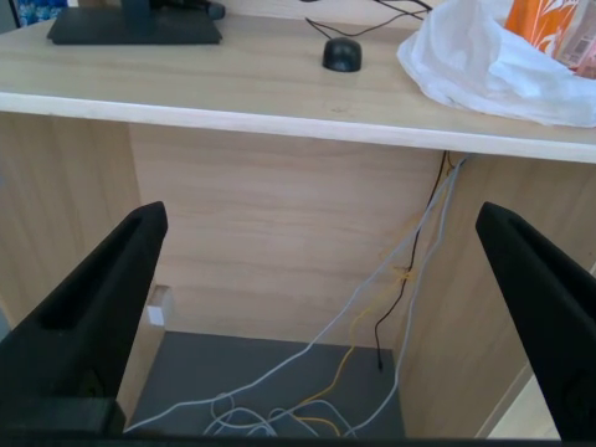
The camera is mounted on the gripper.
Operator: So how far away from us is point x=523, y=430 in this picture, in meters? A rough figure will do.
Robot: 0.66 meters
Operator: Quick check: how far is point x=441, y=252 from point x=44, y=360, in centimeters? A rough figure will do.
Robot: 92 centimeters
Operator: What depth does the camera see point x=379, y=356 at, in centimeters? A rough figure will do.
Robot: 120 centimeters
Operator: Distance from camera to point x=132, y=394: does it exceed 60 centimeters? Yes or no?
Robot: yes
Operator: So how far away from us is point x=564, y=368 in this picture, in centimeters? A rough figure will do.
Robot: 9 centimeters
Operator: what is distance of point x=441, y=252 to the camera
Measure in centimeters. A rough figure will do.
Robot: 92 centimeters
